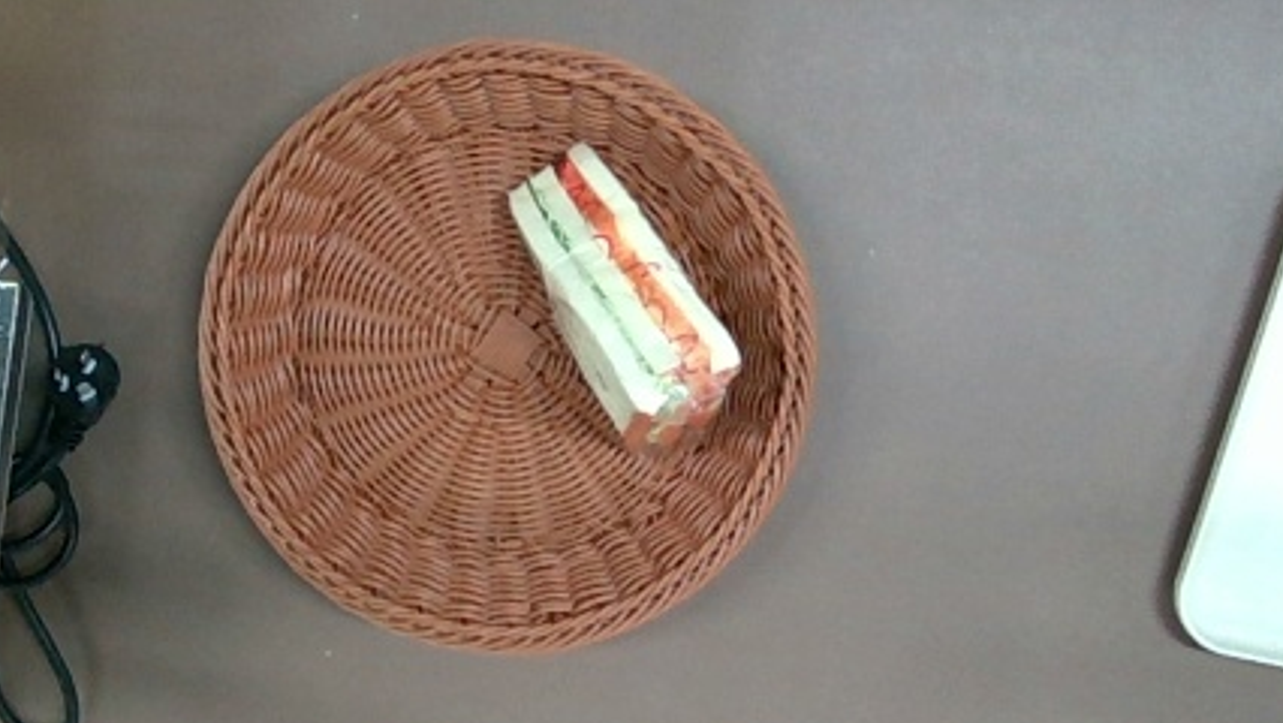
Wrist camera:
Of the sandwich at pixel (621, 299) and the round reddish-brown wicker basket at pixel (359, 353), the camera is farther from the round reddish-brown wicker basket.
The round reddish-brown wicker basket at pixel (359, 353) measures 29.3 cm across.
